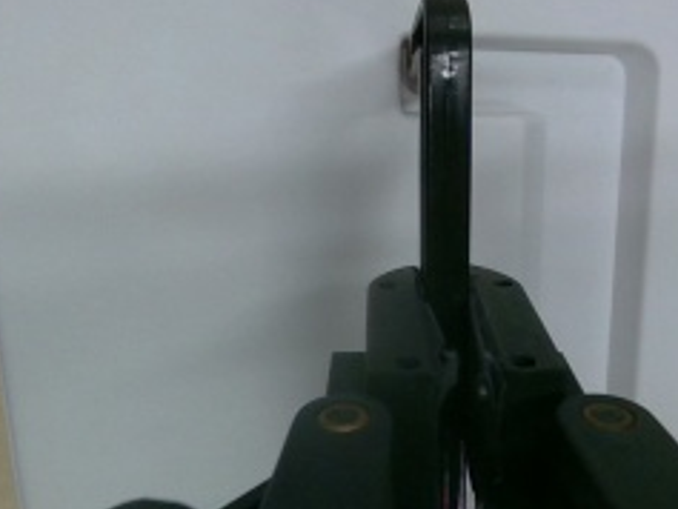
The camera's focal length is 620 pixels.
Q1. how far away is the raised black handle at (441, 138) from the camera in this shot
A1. ~0.091 m.

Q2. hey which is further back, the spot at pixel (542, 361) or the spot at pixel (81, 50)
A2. The spot at pixel (81, 50).

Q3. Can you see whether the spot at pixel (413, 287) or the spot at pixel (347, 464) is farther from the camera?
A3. The spot at pixel (413, 287).

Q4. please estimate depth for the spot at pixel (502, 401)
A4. ~0.077 m.

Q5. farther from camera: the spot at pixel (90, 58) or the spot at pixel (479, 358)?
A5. The spot at pixel (90, 58).

